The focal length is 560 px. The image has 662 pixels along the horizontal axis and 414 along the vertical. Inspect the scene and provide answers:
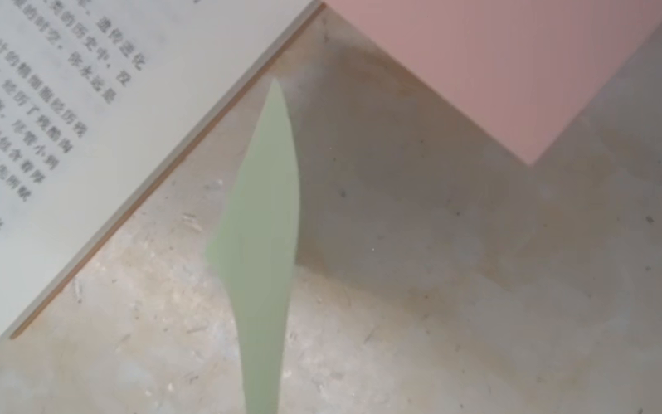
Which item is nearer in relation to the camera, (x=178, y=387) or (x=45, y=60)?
(x=45, y=60)

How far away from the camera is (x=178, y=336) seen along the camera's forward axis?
0.519 feet

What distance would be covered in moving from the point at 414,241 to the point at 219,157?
2.18 inches

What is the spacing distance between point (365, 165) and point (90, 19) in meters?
0.078

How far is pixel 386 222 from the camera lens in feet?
0.499

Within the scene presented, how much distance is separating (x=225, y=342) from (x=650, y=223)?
11.5 cm

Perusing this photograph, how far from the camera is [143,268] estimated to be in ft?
0.501

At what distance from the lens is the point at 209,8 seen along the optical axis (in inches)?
5.20

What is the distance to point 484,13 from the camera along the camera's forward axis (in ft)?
0.429

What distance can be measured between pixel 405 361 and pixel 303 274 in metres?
0.036

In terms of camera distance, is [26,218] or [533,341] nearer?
[26,218]

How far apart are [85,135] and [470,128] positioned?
9.9cm

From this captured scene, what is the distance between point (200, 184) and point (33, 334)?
0.210 ft

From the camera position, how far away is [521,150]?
135 millimetres

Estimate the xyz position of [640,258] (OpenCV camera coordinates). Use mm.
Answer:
(78, 11, 158)

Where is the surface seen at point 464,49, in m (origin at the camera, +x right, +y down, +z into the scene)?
(0.031, -0.035, 0.132)

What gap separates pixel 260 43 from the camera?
13.5cm

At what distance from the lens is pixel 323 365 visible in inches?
6.38

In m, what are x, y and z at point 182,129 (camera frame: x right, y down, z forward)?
(-0.039, -0.019, 0.139)

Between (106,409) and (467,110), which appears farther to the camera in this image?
(106,409)

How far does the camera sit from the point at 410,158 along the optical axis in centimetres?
14.8
